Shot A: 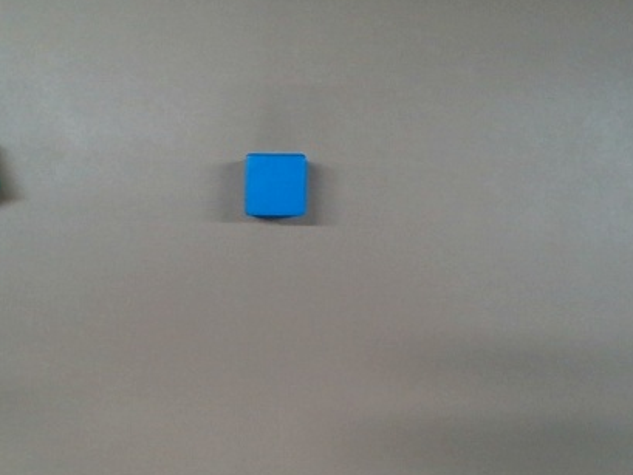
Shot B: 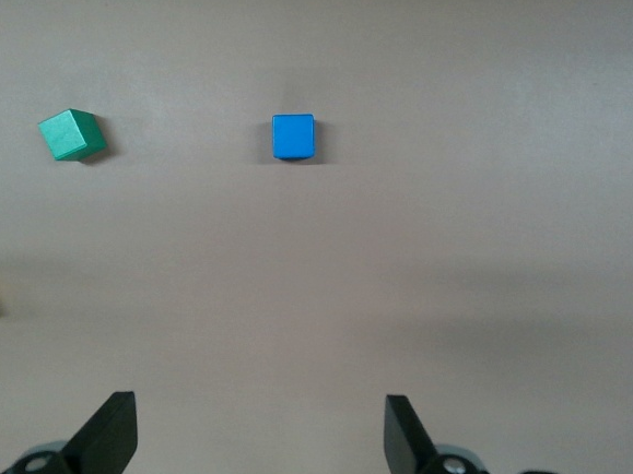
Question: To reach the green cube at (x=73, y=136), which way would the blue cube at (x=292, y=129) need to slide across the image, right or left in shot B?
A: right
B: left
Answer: B

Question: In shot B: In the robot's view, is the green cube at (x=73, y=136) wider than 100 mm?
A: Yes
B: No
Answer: B

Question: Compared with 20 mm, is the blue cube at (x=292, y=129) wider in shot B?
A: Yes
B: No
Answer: A

